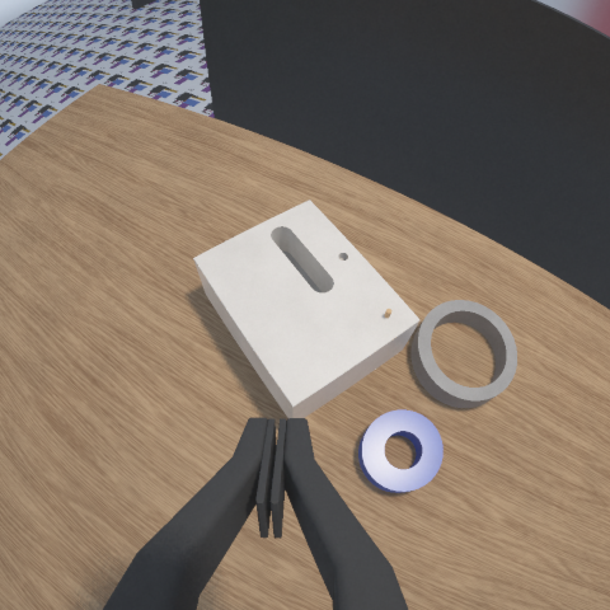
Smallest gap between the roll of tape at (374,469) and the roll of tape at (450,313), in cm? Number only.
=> 2.8
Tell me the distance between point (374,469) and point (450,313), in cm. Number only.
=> 16.0
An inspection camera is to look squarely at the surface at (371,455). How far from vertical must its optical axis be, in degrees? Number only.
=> 0
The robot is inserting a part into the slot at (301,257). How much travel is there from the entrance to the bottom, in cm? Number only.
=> 3.7
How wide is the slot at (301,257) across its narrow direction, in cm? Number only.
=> 2.0
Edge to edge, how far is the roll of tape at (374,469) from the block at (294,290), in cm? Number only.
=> 3.8
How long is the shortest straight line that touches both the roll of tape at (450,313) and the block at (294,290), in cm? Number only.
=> 0.8
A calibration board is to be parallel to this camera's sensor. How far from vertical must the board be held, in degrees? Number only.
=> 61
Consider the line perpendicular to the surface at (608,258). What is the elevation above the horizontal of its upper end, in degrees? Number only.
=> 0
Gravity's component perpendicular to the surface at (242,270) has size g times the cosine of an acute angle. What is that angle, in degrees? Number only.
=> 0
